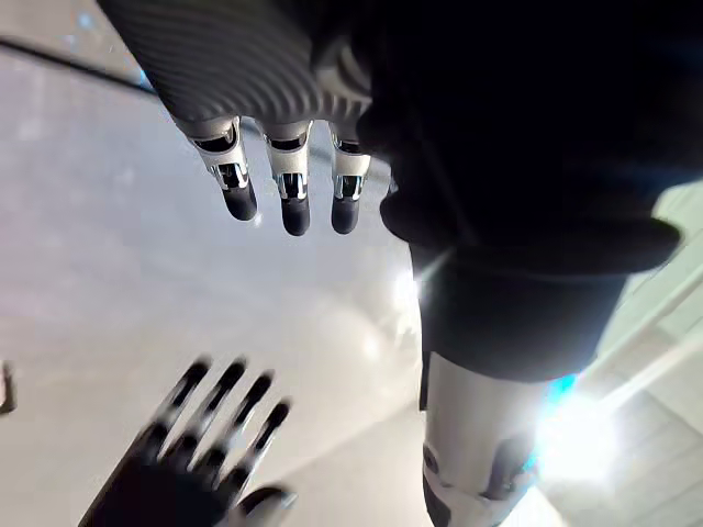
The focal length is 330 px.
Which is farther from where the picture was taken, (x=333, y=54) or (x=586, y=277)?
(x=333, y=54)

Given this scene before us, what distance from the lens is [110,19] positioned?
0.213 feet

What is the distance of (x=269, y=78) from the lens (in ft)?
0.242

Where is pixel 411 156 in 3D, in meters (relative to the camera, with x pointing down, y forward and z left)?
(-0.020, 0.057, -0.009)

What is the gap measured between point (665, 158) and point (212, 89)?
89 mm

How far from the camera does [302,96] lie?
7.9 cm

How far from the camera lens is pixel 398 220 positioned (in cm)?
6.1

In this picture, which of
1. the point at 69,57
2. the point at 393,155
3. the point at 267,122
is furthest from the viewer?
the point at 69,57

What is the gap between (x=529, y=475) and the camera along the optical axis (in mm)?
66

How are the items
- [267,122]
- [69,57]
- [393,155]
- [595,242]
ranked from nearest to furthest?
[595,242] → [393,155] → [267,122] → [69,57]

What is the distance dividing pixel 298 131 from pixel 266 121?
39 mm

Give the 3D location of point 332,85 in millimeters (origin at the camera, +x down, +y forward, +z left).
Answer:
(-43, 75, 6)

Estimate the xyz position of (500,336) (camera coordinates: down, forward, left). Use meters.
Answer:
(0.010, 0.055, -0.023)

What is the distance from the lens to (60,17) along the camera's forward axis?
13.2 cm

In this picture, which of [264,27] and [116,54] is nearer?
[264,27]

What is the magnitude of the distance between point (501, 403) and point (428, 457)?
5.0 cm

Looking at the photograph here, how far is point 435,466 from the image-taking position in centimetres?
8.7

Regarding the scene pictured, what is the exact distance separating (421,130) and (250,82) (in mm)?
46

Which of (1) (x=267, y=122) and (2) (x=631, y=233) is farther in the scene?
(1) (x=267, y=122)

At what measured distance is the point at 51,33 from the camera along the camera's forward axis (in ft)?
0.433

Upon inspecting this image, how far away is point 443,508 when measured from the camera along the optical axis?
83 millimetres

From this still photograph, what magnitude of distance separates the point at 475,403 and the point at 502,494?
0.023m
